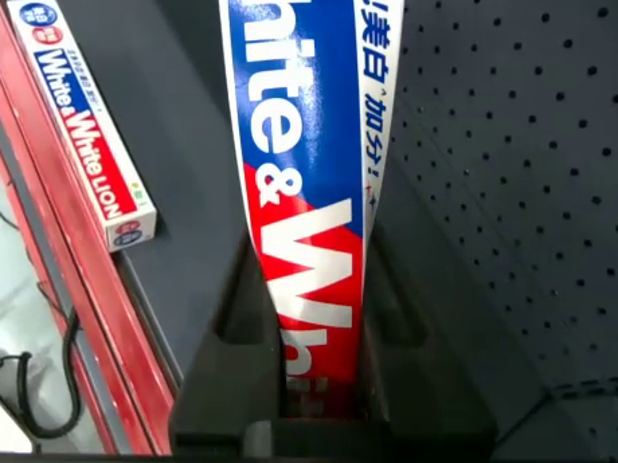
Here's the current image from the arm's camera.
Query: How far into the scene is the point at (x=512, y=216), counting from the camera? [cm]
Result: 39.7
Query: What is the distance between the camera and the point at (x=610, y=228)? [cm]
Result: 34.3
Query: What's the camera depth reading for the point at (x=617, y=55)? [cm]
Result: 31.3
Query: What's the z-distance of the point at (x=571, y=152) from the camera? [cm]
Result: 34.9
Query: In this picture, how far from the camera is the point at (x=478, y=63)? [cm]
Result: 38.2
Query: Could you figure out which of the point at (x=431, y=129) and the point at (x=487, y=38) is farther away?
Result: point at (x=431, y=129)
